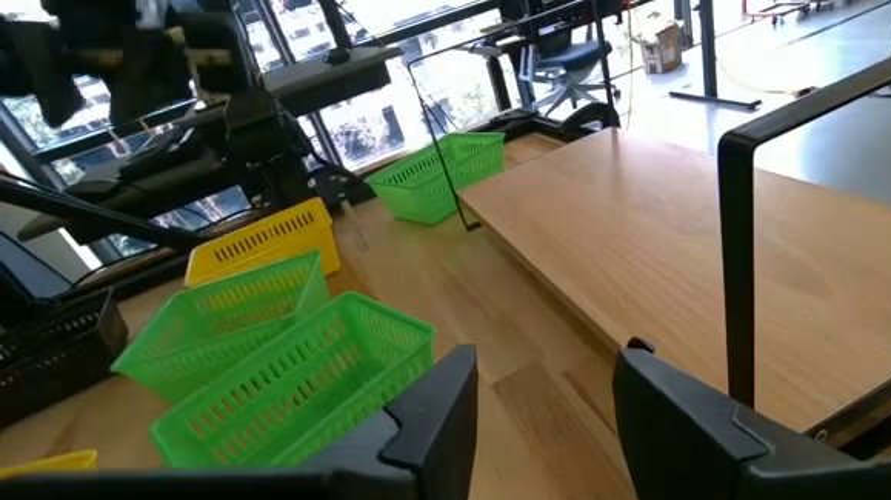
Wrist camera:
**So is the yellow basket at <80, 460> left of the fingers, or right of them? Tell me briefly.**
Left for the yellow basket at <80, 460>.

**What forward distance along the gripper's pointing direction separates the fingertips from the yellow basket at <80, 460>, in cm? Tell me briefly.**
Close to 14.6 cm.

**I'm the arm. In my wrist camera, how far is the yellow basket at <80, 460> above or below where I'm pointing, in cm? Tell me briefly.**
Move 15.3 cm down.

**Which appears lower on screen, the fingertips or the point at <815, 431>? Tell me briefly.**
The point at <815, 431> is lower in the 2D image.

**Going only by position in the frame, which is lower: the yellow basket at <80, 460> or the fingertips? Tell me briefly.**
In the frame, the yellow basket at <80, 460> appears lower than the fingertips.

